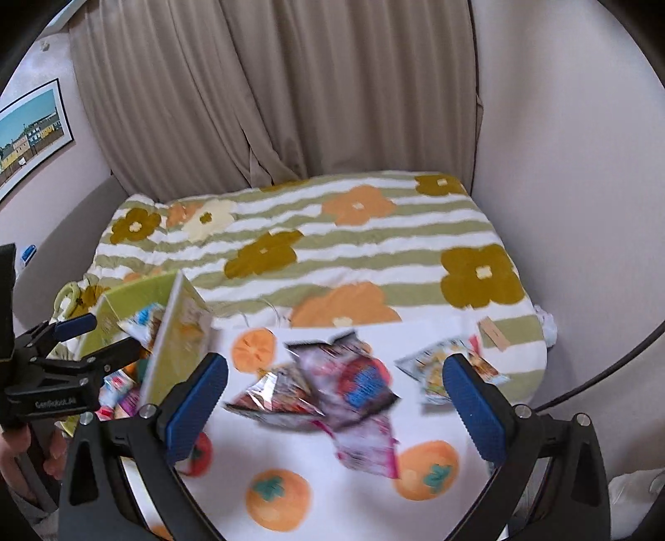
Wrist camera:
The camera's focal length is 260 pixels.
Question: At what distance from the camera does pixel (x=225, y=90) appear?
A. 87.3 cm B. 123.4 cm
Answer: A.

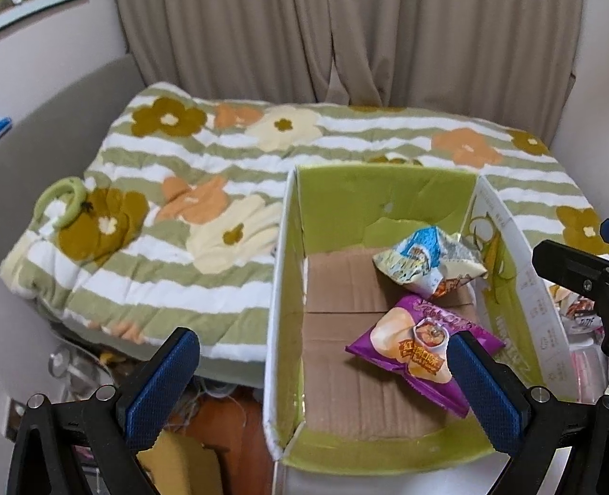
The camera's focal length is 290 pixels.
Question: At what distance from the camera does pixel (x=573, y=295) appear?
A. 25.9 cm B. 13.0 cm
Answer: A.

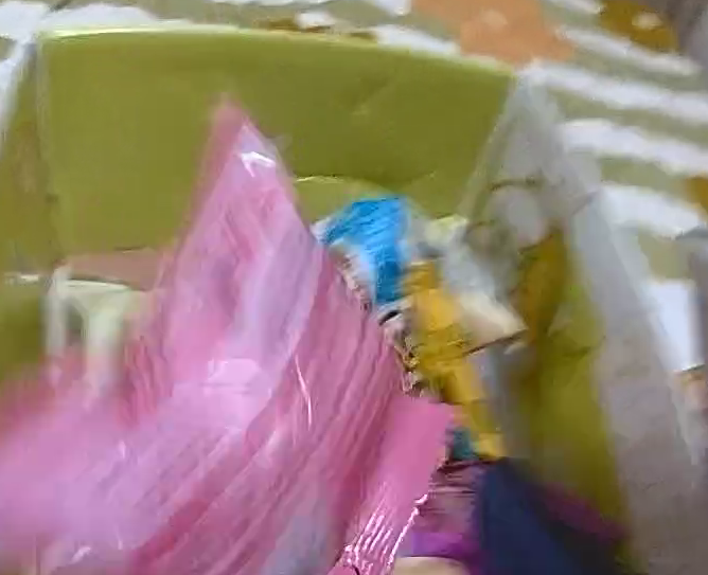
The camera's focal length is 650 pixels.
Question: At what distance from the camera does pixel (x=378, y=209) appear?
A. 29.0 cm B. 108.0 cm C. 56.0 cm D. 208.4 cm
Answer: A.

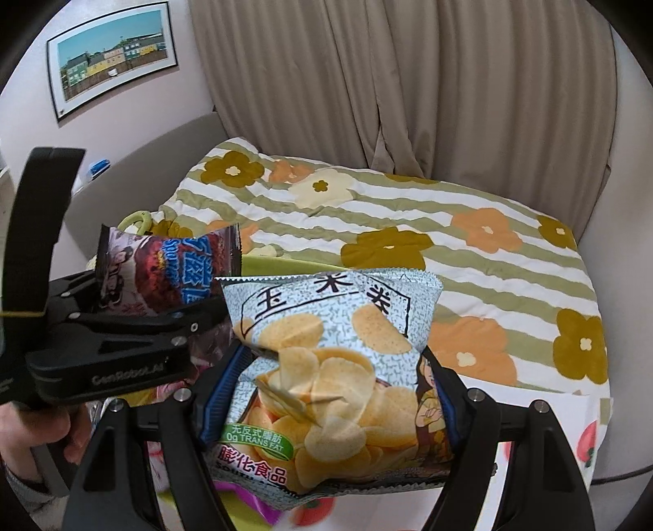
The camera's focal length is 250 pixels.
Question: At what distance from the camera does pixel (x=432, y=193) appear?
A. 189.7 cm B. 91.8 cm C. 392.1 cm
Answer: B.

